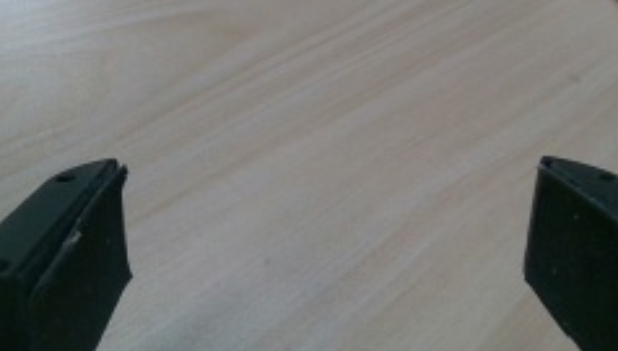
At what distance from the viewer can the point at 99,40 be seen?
0.635ft

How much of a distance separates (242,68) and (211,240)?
0.240ft

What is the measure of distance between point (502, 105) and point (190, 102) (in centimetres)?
12.4

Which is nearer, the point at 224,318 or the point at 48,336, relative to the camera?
the point at 48,336

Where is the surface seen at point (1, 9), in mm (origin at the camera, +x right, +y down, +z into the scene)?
(-108, -59, 189)

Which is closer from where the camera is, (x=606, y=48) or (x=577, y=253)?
(x=577, y=253)

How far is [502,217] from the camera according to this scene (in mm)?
194

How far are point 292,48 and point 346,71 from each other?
0.023 metres

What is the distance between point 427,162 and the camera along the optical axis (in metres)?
0.200

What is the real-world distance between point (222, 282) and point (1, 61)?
104 mm

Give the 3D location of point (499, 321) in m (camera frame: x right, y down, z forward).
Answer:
(0.055, 0.042, 0.169)

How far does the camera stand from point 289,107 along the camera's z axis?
0.199 meters

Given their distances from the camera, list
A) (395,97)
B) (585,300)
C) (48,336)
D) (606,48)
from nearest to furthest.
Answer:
(48,336), (585,300), (395,97), (606,48)

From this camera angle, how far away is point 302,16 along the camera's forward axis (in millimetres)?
232

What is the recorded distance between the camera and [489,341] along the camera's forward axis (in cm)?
16.4

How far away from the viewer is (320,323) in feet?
0.504

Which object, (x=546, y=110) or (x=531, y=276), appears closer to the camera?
(x=531, y=276)

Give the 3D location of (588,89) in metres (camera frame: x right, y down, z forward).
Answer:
(0.122, -0.038, 0.253)

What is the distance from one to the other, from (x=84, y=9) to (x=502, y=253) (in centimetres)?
16.9

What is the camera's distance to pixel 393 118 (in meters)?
0.209

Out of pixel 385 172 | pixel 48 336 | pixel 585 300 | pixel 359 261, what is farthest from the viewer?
pixel 385 172

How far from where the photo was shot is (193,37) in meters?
0.208

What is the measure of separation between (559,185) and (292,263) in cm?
8.6
